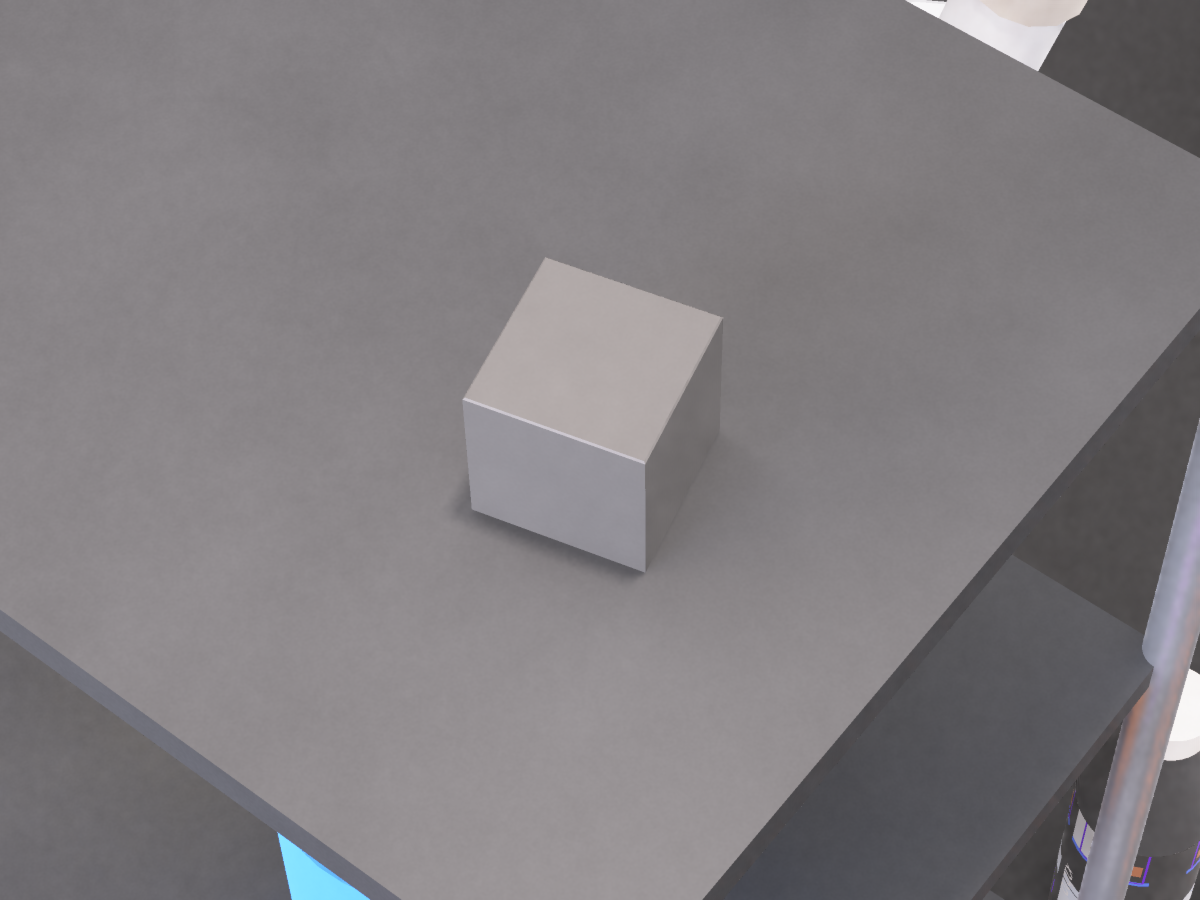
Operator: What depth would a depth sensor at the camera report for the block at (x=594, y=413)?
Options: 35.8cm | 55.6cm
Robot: 55.6cm
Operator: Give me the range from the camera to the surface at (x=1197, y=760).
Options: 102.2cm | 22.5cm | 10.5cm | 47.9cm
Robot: 102.2cm
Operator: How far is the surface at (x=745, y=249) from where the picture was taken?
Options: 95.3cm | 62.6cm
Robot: 62.6cm
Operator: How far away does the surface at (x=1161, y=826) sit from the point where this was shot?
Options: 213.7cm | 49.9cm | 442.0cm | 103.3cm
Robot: 103.3cm
